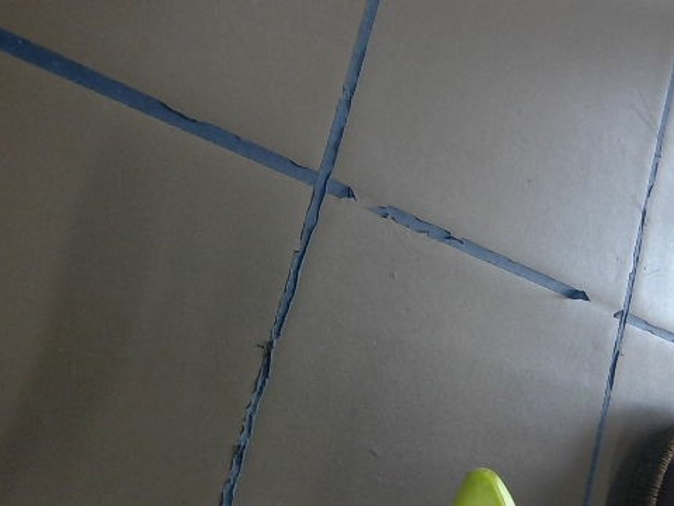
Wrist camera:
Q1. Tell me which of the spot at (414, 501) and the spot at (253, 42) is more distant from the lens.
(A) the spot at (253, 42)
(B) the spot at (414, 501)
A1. B

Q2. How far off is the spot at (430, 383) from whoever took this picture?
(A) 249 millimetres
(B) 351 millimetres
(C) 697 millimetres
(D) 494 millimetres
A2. D

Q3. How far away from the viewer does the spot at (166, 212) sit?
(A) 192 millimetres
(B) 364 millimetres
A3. B

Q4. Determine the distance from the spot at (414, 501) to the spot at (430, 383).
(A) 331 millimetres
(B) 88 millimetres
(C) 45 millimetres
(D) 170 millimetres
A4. B

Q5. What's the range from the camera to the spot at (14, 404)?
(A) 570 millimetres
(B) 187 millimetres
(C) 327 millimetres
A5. C

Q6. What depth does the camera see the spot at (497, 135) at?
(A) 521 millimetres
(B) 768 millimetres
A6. A

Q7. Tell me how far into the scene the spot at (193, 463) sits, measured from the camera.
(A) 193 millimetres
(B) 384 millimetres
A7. B

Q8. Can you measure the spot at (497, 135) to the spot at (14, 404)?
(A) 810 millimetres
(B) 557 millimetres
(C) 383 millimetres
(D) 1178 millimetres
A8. C

